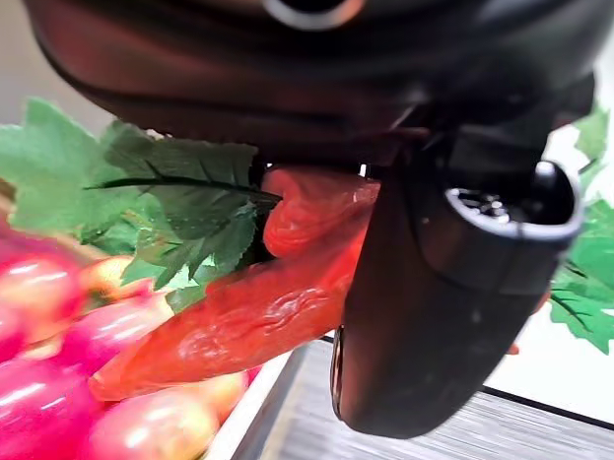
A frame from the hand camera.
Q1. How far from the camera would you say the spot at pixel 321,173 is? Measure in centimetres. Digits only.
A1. 8.4

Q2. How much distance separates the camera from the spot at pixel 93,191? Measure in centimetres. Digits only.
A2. 8.9

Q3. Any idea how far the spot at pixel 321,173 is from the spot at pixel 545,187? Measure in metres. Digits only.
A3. 0.051

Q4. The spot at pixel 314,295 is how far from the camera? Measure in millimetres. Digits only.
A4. 82

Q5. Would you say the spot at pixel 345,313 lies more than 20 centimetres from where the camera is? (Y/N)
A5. N

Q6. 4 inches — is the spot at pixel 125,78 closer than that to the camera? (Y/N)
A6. Y

